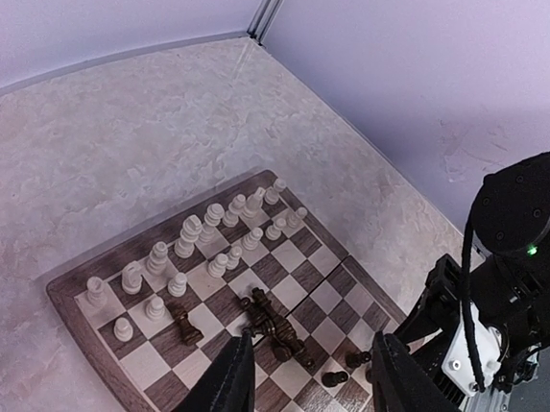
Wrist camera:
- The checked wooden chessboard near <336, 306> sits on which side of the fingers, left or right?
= right
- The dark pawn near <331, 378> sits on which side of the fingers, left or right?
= right
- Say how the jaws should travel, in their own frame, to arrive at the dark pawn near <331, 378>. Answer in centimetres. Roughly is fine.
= right: 2 / down: 19 / forward: 10
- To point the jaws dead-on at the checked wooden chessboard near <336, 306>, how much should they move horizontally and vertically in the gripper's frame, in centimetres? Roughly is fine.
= right: 3 / down: 18
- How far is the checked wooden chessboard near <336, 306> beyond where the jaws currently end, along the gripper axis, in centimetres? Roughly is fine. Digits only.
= 18
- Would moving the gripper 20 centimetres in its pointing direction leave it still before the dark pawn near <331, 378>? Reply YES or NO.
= NO.
